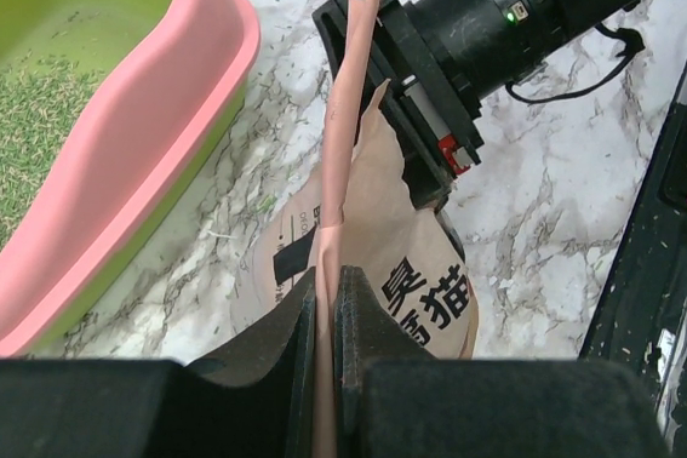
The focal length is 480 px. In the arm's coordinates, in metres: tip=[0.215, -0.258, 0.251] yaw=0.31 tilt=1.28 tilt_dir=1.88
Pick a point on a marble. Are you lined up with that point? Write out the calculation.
Marble: at (538, 215)
Where the gripper would land, going straight down: (332, 277)
Gap right in the picture ~ 0.167 m
Gap up in the picture ~ 0.122 m
Picture right, in the arm's axes = (cos(yaw), sin(yaw)) = (cos(0.31), sin(0.31)) = (0.952, 0.305)
Picture up, in the arm's axes = (-sin(yaw), cos(yaw)) = (-0.305, 0.952)
Move = gap right * picture right + gap up * picture up = 0.167 * (0.952, 0.305) + 0.122 * (-0.305, 0.952) = (0.122, 0.167) m
Target = tip + move = (0.215, -0.258) + (0.122, 0.167) = (0.337, -0.091) m
Length of the move = sqrt(0.122**2 + 0.167**2) = 0.207 m
Lined up (within 0.02 m)? 0.207 >= 0.02, so no
